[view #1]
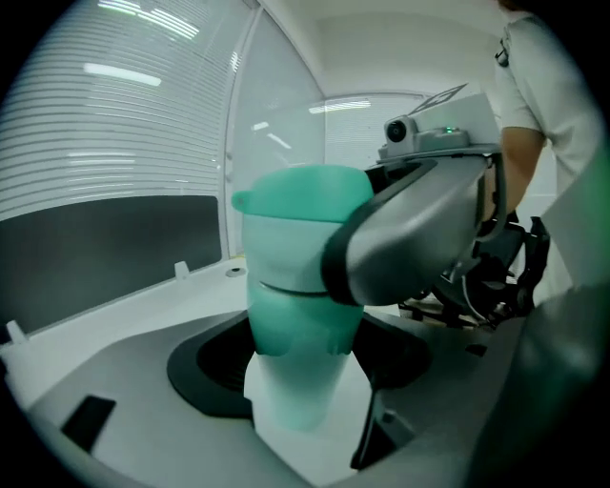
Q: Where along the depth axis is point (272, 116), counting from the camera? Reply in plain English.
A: I'd say 0.649 m.
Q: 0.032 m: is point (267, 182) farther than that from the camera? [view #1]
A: yes
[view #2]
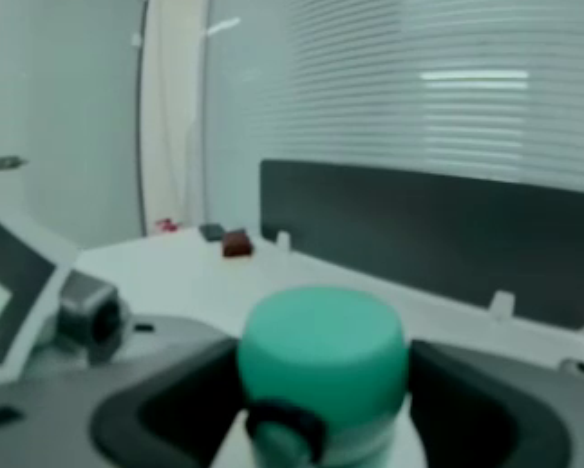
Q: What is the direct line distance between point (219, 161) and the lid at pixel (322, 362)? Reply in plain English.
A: That's roughly 0.974 m.
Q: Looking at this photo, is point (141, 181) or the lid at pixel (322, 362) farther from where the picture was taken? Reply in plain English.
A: Point (141, 181).
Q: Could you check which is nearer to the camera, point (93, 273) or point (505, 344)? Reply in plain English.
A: Point (505, 344).
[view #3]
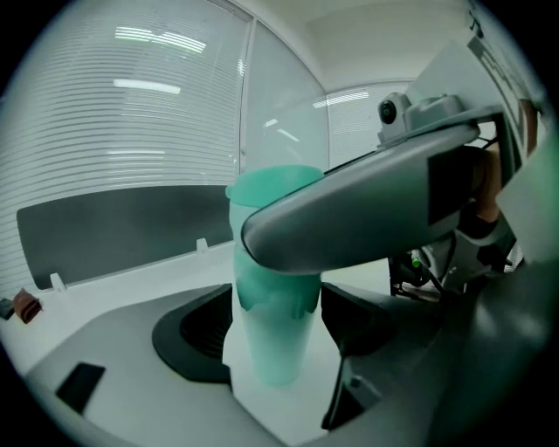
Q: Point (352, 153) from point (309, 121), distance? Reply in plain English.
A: They're about 0.643 m apart.
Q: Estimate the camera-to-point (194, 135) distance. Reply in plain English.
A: Around 0.396 m.
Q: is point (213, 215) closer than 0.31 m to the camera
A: no
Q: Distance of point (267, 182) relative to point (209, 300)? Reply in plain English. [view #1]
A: ~0.366 m
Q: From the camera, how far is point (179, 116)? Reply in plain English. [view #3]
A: Somewhere near 0.334 m.
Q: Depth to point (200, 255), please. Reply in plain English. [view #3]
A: The depth is 0.432 m.
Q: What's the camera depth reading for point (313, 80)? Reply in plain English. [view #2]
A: Somewhere near 0.621 m.
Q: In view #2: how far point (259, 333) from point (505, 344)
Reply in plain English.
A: Approximately 0.466 m.
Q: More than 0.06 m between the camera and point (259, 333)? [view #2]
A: yes
